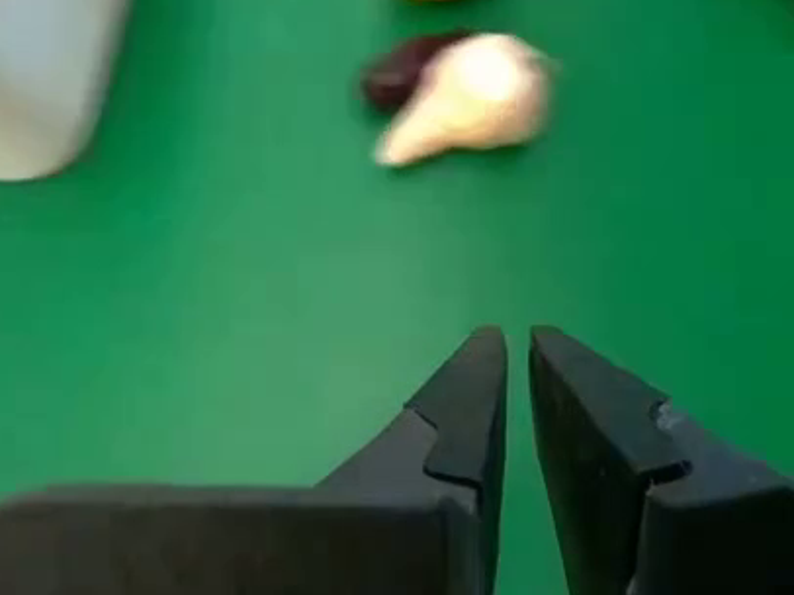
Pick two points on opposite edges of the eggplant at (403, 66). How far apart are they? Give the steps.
Real span ~ 4.0 cm
Endpoints: (369, 101), (437, 33)
Span in the image = sqrt((437 - 369)**2 + (101 - 33)**2) = 96 px
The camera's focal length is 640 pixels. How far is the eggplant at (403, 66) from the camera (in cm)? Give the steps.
Distance from the camera = focal length * real span / span in the image = 640 * 4.0 / 96 = 26.7 cm
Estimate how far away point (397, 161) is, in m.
0.253
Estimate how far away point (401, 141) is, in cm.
24.9
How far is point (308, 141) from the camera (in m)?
0.261
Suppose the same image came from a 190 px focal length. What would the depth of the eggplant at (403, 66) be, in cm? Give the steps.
Distance from the camera = focal length * real span / span in the image = 190 * 4.0 / 96 = 7.9 cm
